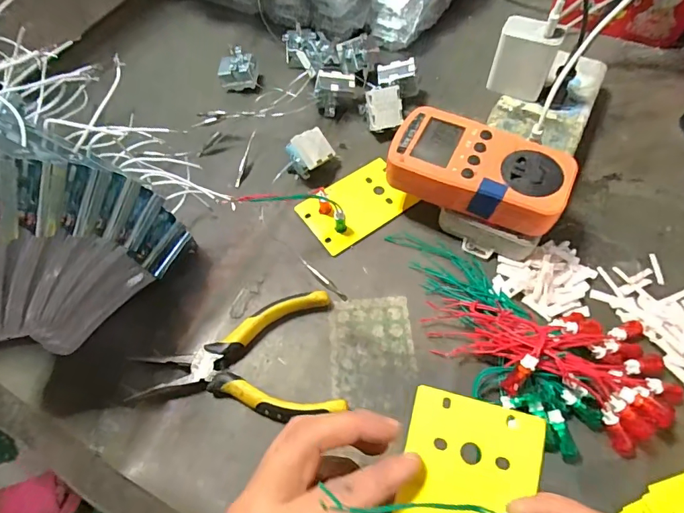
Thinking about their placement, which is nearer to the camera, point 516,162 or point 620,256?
point 516,162

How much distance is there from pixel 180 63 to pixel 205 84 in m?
0.040

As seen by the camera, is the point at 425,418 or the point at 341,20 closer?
the point at 425,418

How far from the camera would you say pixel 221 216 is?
1.274 ft

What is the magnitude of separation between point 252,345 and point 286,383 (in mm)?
38

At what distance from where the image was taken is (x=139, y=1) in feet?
1.757

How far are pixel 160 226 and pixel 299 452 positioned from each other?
19.9 cm

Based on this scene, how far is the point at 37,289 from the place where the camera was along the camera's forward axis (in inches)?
10.67

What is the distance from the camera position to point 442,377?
0.321m

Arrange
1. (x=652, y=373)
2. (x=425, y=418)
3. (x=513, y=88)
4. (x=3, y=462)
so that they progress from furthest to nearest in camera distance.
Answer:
(x=3, y=462) > (x=513, y=88) > (x=652, y=373) > (x=425, y=418)

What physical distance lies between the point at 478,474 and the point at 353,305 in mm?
159

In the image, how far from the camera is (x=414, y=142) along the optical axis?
343 millimetres

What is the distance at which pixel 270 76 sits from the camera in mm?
484

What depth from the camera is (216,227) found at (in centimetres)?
38.3

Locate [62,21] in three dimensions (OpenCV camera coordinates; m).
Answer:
(-0.308, -0.258, 0.476)

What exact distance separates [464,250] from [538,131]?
103mm

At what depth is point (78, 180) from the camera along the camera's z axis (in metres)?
0.254

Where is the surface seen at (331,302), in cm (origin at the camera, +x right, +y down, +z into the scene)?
(-0.8, 3.6, 35.0)

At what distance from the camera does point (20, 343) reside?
330 mm

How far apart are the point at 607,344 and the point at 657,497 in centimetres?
9.3

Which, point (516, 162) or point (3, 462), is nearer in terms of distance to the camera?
point (516, 162)

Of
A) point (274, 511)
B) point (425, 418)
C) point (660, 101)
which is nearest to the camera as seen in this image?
point (274, 511)

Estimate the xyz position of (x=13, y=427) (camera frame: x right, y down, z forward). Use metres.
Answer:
(-0.245, 0.127, 0.320)
